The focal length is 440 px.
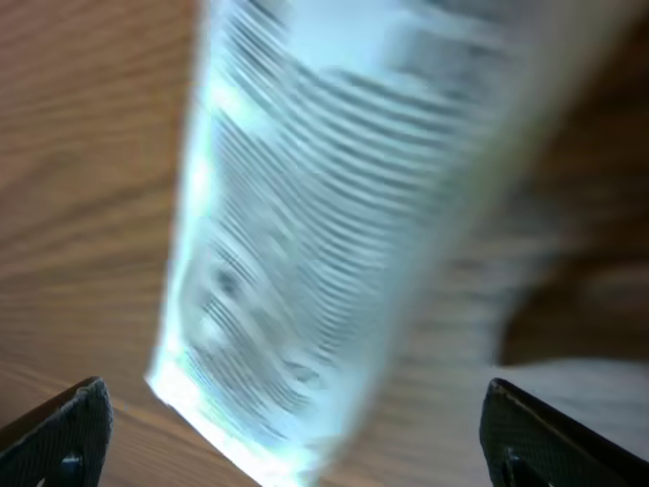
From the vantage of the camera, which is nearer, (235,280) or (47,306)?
(235,280)

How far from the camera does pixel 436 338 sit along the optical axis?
113mm

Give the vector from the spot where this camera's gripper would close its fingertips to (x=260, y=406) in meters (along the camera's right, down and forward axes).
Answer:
(-0.016, 0.025, 0.063)

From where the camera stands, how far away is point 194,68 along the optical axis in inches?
4.24

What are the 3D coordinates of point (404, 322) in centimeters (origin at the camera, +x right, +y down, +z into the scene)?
(2.0, 2.0, 11.4)

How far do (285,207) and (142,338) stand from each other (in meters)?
0.099

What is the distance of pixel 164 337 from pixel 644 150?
15.5 centimetres

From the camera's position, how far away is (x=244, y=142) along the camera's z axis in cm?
11.1

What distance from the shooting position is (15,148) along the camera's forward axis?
155mm

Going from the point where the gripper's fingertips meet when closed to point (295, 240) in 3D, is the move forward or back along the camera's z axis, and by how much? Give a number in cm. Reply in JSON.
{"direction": "forward", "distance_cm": 2.3}

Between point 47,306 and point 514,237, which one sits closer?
point 514,237

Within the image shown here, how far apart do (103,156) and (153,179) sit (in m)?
0.021

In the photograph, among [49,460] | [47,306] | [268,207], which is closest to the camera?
[49,460]

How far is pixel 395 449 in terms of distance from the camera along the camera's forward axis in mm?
137

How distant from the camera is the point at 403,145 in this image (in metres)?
0.094

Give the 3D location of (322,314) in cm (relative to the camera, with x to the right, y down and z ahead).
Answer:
(-0.1, 2.0, 12.5)

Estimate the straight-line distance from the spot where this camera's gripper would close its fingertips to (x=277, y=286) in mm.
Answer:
40

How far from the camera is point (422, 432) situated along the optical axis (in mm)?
129

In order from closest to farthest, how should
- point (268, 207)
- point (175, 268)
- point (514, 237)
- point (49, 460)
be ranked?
point (49, 460) → point (514, 237) → point (268, 207) → point (175, 268)

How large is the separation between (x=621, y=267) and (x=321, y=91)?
69 mm

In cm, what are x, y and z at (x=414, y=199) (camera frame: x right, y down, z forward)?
(2.0, -1.0, 9.9)

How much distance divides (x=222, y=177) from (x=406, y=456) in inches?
3.94

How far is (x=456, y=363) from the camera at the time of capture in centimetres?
11.3

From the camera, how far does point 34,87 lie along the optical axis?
136 millimetres

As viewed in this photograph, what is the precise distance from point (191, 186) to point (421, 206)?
6.6 centimetres

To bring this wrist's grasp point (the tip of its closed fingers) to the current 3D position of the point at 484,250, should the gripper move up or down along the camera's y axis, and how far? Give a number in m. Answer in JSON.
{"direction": "up", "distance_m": 0.033}

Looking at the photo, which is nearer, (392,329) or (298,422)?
(392,329)
